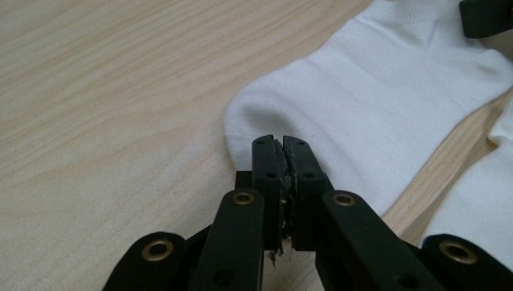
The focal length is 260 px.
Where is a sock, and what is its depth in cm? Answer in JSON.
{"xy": [373, 98], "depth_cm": 13.2}
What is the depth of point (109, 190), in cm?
10.8
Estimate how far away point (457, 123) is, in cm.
13.7
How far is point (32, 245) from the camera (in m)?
0.096
